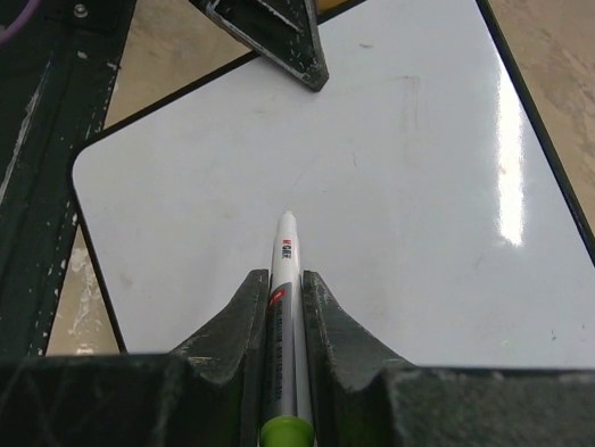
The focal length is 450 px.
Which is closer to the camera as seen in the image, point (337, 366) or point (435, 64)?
point (337, 366)

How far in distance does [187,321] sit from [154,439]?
0.268 meters

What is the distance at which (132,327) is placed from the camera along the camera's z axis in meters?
0.299

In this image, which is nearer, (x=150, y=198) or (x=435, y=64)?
(x=435, y=64)

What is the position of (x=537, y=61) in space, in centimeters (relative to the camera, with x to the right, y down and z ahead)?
(33.4, -22.5, 62.3)

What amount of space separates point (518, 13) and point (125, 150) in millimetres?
622

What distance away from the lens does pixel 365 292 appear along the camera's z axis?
0.854 ft

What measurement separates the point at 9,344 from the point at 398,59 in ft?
1.116

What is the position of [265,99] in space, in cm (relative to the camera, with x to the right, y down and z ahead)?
(-2.0, -7.8, 28.0)

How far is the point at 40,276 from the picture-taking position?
35.6 cm

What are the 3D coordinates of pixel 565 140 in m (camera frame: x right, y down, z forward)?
(0.344, -0.106, 0.574)

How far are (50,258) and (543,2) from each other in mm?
758

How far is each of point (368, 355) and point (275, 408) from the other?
0.021 m

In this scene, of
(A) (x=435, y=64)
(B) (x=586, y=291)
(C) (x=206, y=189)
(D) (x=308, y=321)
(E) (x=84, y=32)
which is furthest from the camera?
(E) (x=84, y=32)

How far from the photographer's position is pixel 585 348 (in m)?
0.232

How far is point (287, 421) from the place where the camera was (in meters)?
0.081

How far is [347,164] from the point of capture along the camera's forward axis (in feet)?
0.869

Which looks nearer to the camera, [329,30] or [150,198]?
[329,30]

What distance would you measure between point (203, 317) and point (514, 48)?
581mm

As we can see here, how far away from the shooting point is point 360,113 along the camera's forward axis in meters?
0.264

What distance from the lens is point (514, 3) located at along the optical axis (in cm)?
66.5

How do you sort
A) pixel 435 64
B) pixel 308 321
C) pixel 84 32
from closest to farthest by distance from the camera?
pixel 308 321
pixel 435 64
pixel 84 32

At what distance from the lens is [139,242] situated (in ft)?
0.986
